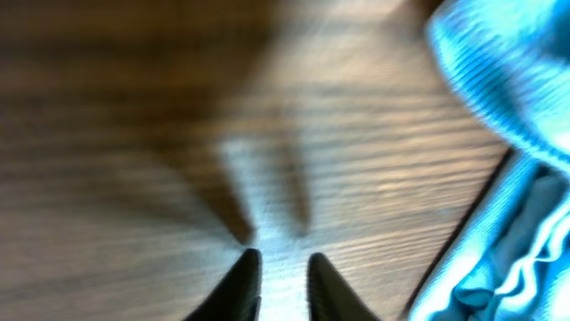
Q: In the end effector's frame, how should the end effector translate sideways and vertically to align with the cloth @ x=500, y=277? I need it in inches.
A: right by 3.9 in / down by 1.3 in
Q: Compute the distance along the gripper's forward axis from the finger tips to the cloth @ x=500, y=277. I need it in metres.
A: approx. 0.023 m
